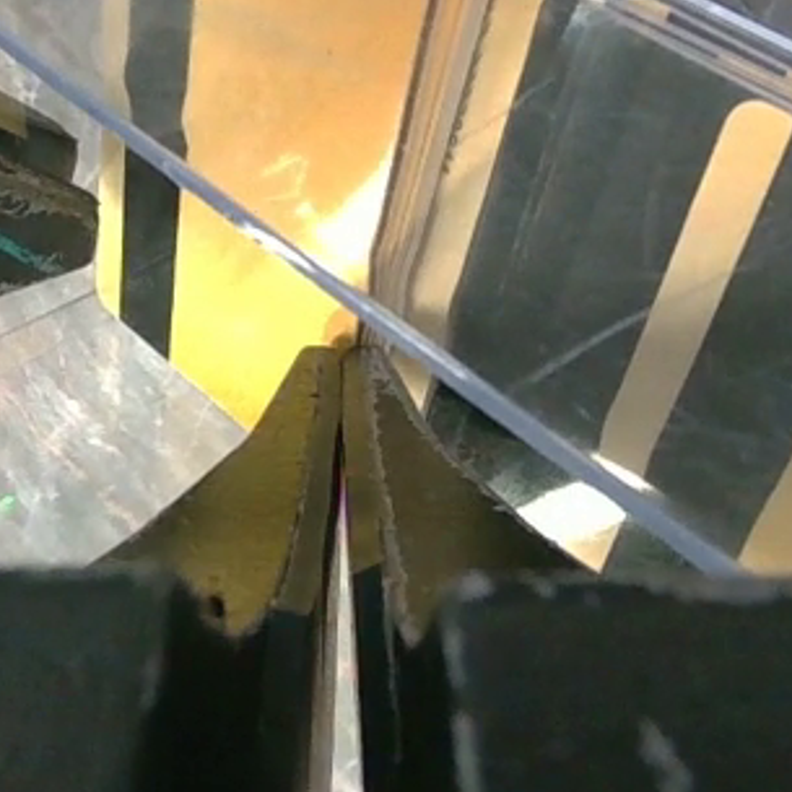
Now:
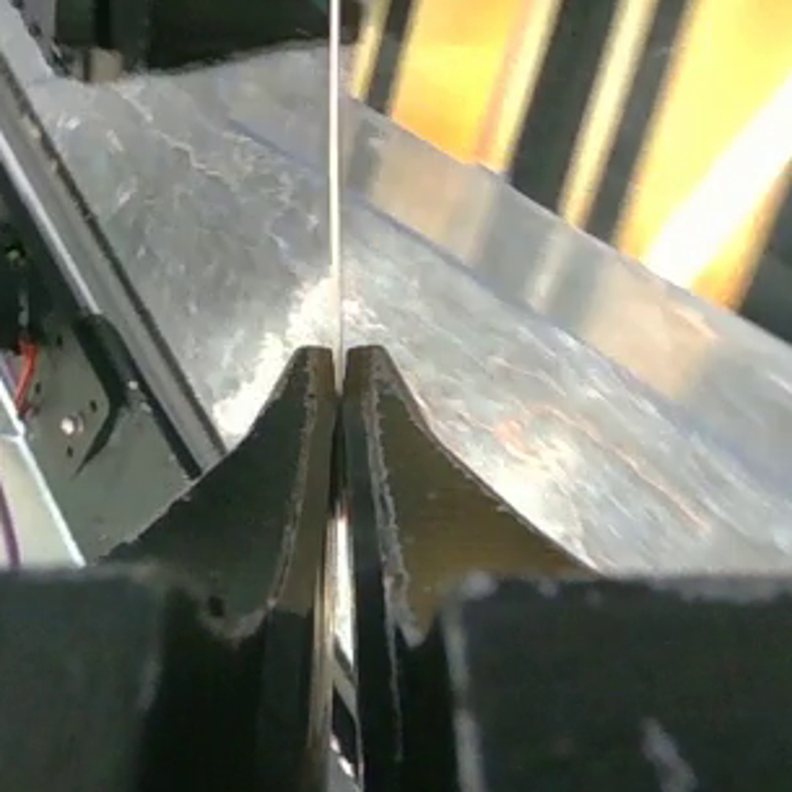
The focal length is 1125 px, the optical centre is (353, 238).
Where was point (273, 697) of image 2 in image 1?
on the gripper
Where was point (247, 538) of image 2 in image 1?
on the gripper
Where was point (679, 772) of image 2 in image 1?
on the gripper
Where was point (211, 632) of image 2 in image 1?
on the gripper
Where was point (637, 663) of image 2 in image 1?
on the gripper
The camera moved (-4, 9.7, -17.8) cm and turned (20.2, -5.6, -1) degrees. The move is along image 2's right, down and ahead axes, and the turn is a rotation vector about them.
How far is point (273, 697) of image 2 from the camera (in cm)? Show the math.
Same point in image 1: it moves with the camera, so can't triangulate
Estimated depth ≈ 4.7 cm
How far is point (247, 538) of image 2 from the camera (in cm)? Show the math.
Same point in image 1: it moves with the camera, so can't triangulate
Estimated depth ≈ 8.3 cm
